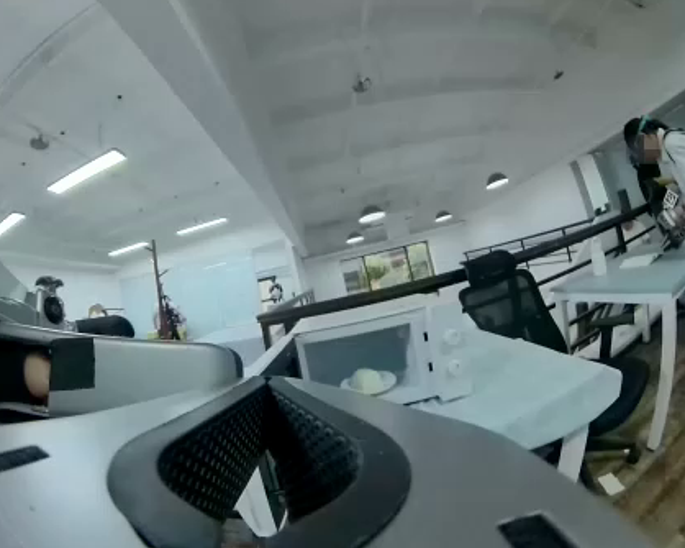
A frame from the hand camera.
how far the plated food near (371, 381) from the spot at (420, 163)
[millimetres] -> about 5781 mm
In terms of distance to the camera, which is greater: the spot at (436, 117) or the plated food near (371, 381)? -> the spot at (436, 117)
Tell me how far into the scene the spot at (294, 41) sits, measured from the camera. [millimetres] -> about 1986 mm
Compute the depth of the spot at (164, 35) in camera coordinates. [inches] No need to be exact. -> about 21 in
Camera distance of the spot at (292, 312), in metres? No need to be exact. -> about 1.41 m
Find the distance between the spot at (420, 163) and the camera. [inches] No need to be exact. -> about 215 in
